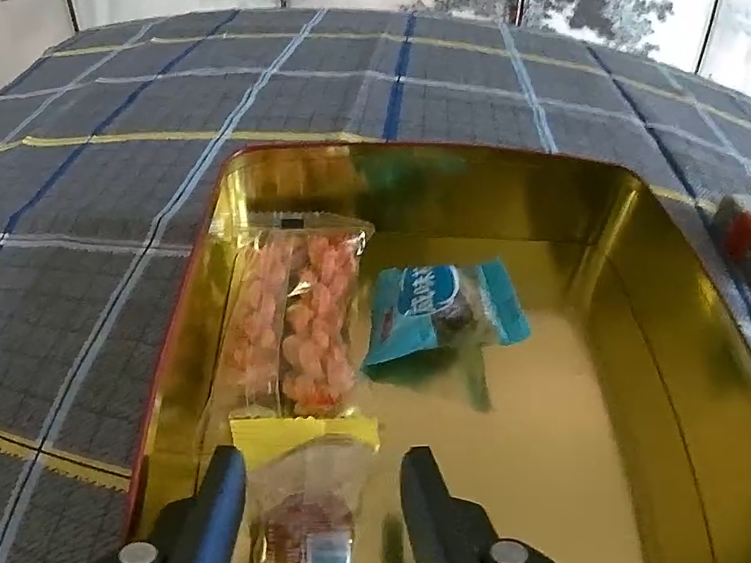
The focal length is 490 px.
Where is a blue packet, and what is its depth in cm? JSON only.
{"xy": [443, 305], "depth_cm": 16.1}
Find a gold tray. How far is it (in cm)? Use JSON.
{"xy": [626, 446], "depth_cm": 15.3}
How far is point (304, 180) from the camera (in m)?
0.194
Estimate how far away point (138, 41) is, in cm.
45.9
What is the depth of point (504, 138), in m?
0.286
